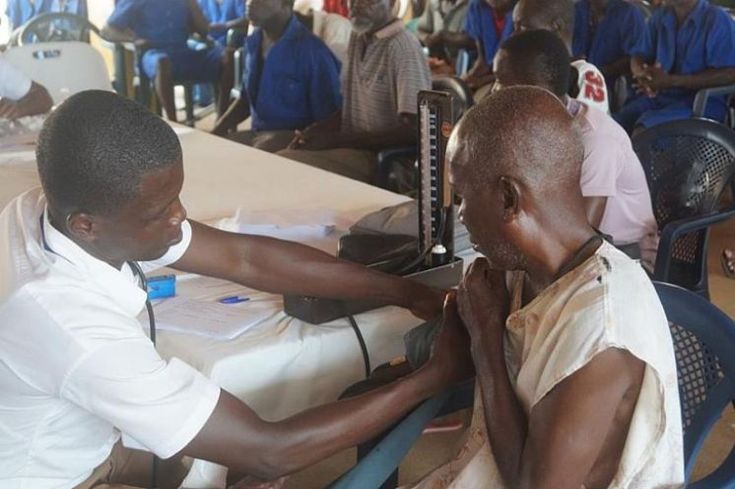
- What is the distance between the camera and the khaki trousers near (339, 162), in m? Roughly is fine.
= 3.8
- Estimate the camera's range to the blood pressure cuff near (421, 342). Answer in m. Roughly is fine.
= 2.0
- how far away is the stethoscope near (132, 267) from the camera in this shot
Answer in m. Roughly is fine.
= 1.8
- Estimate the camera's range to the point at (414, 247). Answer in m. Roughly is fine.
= 2.3
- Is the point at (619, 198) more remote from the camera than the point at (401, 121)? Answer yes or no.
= No.
